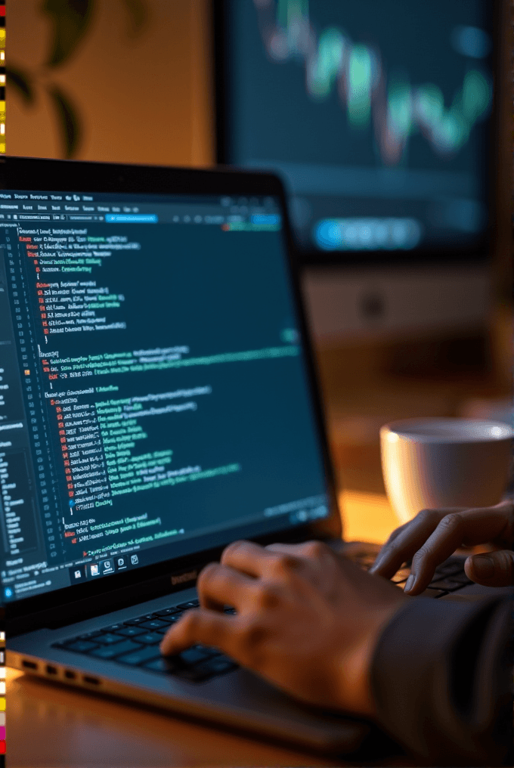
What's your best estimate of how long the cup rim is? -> The maximum extent of the cup rim is roughly 9.9 cm.
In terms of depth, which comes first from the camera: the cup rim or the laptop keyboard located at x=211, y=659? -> In this photo, of the cup rim and the laptop keyboard located at x=211, y=659, the one closer to the camera is the laptop keyboard.
